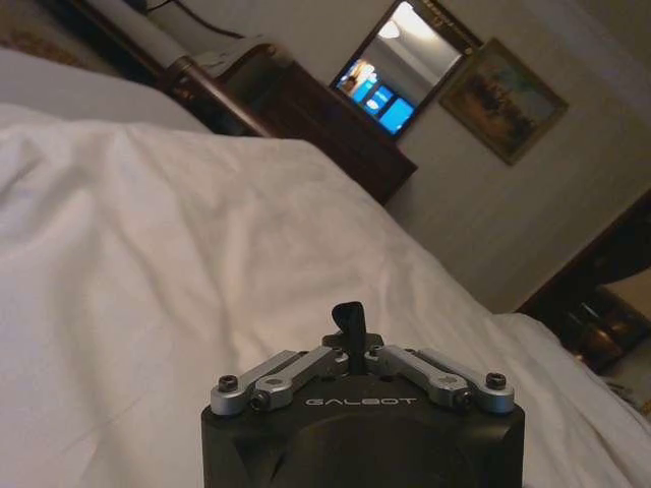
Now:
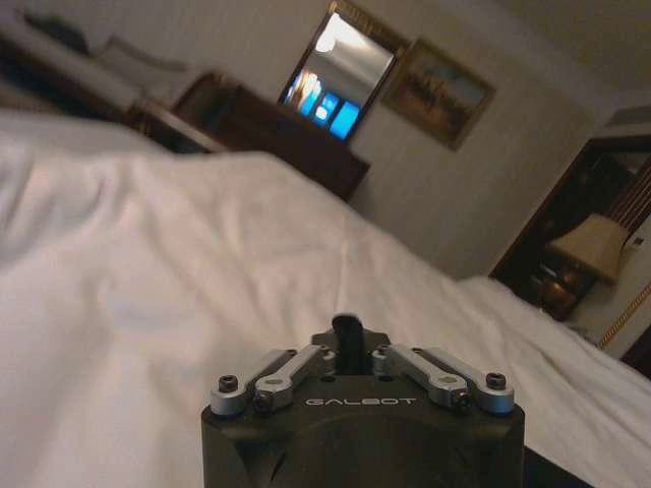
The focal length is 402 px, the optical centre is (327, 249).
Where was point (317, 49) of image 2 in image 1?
[381, 34]
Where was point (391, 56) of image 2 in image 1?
[458, 55]
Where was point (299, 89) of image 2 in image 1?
[354, 76]
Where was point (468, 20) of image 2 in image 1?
[551, 26]
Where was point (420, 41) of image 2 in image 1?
[493, 42]
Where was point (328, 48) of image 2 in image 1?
[392, 35]
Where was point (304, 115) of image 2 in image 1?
[356, 102]
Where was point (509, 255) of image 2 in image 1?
[549, 287]
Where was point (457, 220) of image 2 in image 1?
[499, 240]
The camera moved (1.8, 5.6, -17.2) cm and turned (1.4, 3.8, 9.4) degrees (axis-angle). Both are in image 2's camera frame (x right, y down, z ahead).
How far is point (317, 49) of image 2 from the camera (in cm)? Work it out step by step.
Same point in image 1: (381, 34)
Lens distortion: small
Without the rotation = (381, 34) rotated by (-1.4, -3.8, -9.4) degrees = (319, 44)
Parallax in y = 44 − 49 = -5 px, too small to triangulate
Estimated depth ≈ 329.4 cm
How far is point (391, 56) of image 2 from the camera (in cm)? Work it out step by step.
Same point in image 1: (458, 55)
Lens distortion: small
Without the rotation = (458, 55) rotated by (-1.4, -3.8, -9.4) degrees = (396, 54)
Parallax in x = 396 − 391 = 5 px, too small to triangulate
Estimated depth ≈ 331.9 cm
